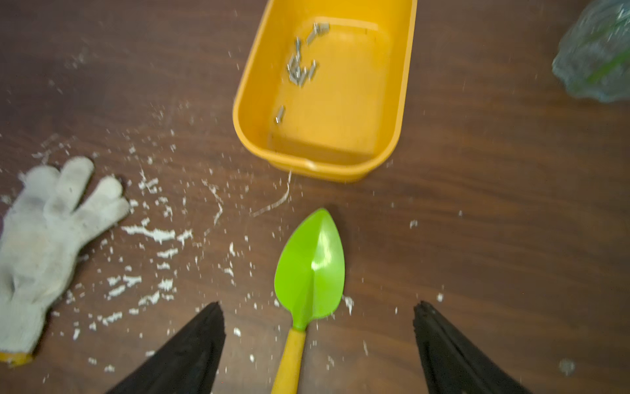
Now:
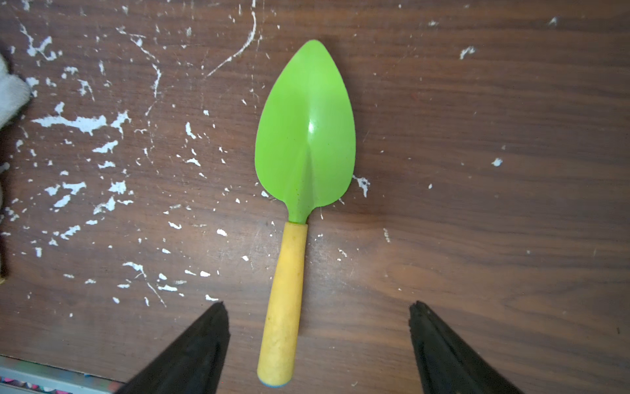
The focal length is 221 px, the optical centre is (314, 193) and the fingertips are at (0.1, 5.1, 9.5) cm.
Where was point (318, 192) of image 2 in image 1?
[316, 305]
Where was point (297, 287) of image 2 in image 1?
[293, 389]
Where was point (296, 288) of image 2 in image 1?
[292, 389]
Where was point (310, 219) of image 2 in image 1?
[308, 328]
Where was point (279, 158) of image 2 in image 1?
[292, 279]
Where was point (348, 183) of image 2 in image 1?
[338, 301]
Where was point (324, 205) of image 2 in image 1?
[319, 317]
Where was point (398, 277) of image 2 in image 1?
[374, 389]
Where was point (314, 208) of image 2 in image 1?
[312, 319]
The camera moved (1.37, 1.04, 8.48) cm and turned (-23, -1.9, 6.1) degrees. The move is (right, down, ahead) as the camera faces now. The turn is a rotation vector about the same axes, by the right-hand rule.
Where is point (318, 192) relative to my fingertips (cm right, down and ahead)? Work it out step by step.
Same point in image 1: (316, 305)
Lens distortion: small, but non-square pixels can throw off triangulation
Estimated depth: about 15.8 cm
Right of the camera = (x - centre x) * depth / focal length = (318 - 314) * 15.8 / 221 = 0.3 cm
Down from the camera = (y - centre y) * depth / focal length = (192 - 193) * 15.8 / 221 = -0.1 cm
Offset = (right, down, depth) - fingertips = (0.3, -0.1, 15.8) - (0.1, 5.1, 9.5) = (0.2, -5.2, 6.3) cm
Between the fingers? no
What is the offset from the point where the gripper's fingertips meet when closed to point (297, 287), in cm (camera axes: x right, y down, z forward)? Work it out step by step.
Same point in image 1: (293, 389)
Lens distortion: small, but non-square pixels can throw off triangulation
Estimated depth: about 15.9 cm
Right of the camera: about -1.2 cm
Down from the camera: about 6.3 cm
Offset = (right, down, depth) - fingertips = (-1.2, 6.3, 15.9) - (0.1, 5.1, 9.5) = (-1.3, 1.2, 6.4) cm
Between the fingers? no
